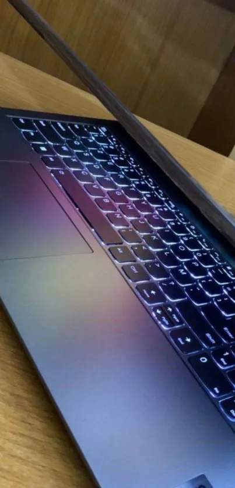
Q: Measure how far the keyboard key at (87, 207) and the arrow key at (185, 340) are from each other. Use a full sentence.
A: The distance from the keyboard key at (87, 207) to the arrow key at (185, 340) is 11.9 centimeters.
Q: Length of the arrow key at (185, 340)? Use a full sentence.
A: The object referred to as the arrow key at (185, 340) is roughly 2.0 centimeters long.
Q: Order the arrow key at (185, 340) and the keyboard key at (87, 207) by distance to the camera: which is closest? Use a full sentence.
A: Checking the arrow key at (185, 340) against the keyboard key at (87, 207), the one with less depth is the arrow key.
